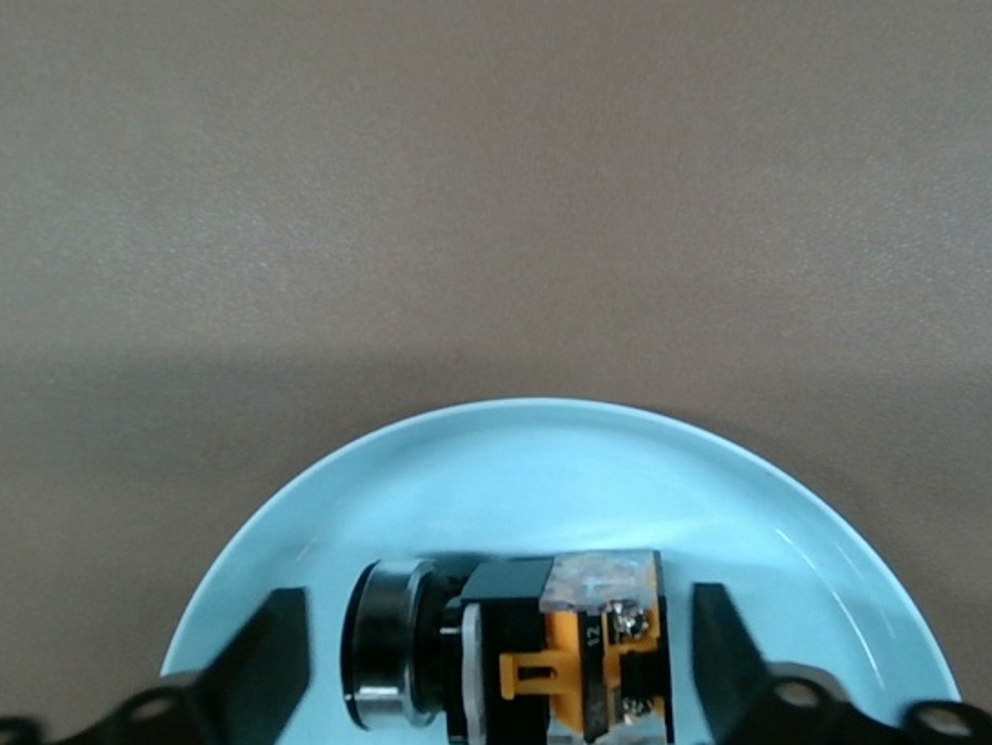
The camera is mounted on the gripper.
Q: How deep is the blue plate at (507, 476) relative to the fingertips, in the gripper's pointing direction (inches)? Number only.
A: 0.3
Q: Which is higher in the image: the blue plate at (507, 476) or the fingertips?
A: the blue plate at (507, 476)
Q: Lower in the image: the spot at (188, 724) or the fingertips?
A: the spot at (188, 724)
